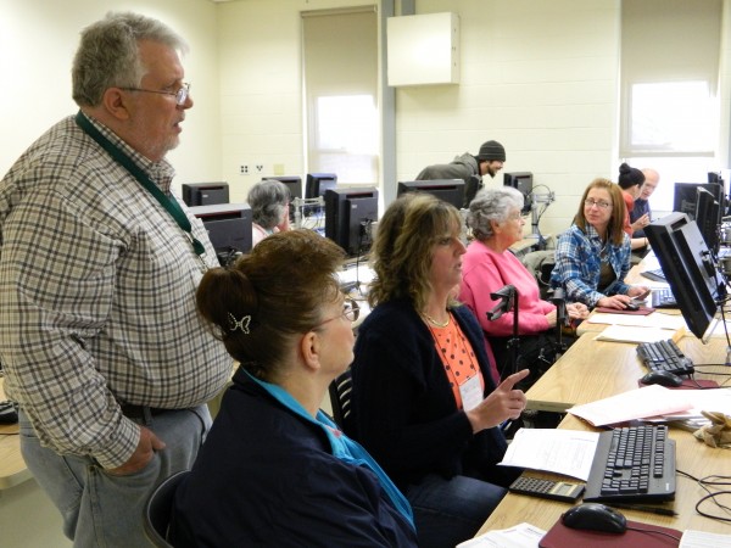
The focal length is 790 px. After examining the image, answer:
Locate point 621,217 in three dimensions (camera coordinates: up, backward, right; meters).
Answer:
(0.30, -4.18, 1.35)

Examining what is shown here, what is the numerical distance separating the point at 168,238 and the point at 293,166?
7.17 metres

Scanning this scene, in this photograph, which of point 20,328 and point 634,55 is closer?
point 20,328

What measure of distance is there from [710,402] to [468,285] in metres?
1.41

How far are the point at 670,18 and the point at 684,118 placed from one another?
36.2 inches

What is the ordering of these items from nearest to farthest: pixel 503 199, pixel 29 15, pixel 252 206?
pixel 503 199, pixel 252 206, pixel 29 15

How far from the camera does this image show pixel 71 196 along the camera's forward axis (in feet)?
5.14

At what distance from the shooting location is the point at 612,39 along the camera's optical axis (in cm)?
733

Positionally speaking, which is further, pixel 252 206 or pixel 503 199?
pixel 252 206

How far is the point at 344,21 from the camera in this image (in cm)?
839

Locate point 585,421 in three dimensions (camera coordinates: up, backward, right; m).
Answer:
(-0.39, -2.07, 0.57)

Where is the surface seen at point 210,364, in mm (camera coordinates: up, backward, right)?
(-201, -1758, -345)

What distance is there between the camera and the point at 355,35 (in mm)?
8398

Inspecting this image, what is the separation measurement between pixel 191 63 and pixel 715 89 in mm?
5189

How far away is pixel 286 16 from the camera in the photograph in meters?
8.58

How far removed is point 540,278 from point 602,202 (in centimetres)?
96

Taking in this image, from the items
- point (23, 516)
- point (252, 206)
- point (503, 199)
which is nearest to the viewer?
point (23, 516)

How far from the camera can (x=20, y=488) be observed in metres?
2.33

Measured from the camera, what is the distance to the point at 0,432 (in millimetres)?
2188

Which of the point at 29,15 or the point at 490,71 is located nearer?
the point at 29,15

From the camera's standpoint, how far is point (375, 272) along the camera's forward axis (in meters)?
2.28

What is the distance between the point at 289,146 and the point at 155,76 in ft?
23.3

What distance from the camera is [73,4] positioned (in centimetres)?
684
